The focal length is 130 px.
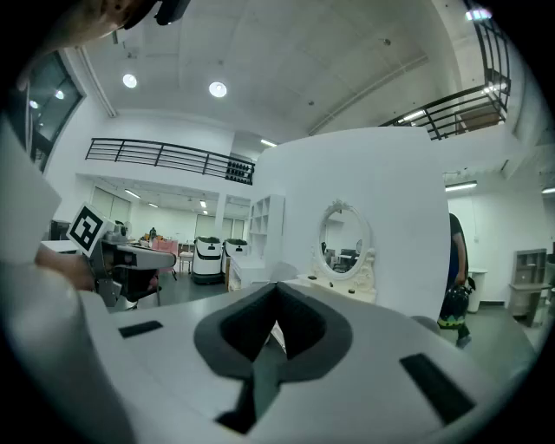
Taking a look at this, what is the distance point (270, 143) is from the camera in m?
4.86

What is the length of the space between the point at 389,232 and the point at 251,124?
17.309ft

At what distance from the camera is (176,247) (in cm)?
266.0

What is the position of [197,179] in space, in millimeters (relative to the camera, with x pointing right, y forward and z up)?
(-2290, 3315, 1166)

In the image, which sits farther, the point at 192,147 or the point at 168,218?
the point at 168,218

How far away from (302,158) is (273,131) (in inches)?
149.53

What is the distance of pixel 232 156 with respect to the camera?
15.485ft

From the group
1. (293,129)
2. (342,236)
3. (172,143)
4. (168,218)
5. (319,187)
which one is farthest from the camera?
(168,218)

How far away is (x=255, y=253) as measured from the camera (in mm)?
2397

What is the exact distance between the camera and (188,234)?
5.86 metres

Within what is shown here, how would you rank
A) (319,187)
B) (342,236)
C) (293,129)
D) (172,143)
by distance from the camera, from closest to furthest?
1. (342,236)
2. (319,187)
3. (172,143)
4. (293,129)

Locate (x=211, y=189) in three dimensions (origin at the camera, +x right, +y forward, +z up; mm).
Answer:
(-1888, 3450, 865)

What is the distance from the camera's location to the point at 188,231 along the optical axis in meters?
5.88

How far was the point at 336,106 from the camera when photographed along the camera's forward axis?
11.617ft

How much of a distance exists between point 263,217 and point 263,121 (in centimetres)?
421.5

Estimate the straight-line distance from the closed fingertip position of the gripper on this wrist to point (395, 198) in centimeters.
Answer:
106.0

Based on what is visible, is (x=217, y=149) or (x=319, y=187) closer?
(x=319, y=187)

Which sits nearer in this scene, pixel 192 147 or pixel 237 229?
pixel 192 147

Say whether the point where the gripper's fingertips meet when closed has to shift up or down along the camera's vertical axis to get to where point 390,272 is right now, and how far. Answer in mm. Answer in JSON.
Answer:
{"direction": "down", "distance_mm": 307}

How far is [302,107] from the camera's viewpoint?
3.85 m

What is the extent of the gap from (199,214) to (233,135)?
4.15 meters

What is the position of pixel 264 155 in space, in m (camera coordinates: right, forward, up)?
(-0.340, 3.339, 1.746)

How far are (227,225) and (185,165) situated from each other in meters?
3.52

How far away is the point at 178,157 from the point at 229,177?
1.71m

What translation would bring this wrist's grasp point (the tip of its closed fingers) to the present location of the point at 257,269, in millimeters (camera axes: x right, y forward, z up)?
(-285, 1693, -658)

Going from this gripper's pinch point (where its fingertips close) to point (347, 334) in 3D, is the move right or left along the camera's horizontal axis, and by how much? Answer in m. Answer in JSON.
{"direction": "right", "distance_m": 0.038}

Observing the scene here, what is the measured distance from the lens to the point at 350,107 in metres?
3.37
